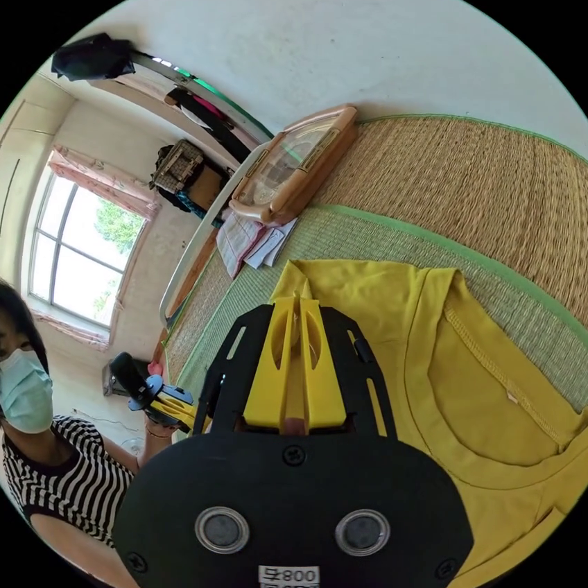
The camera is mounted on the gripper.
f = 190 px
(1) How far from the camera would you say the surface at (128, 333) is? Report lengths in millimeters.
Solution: 3017 mm.
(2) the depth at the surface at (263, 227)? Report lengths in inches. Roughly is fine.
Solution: 21 in.
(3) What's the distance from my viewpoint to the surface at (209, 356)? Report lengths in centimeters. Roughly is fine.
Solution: 53 cm.
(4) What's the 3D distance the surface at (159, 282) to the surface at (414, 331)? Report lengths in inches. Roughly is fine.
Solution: 149 in.
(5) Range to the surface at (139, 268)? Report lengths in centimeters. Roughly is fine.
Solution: 268 cm.
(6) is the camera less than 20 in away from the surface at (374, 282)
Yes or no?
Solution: Yes.
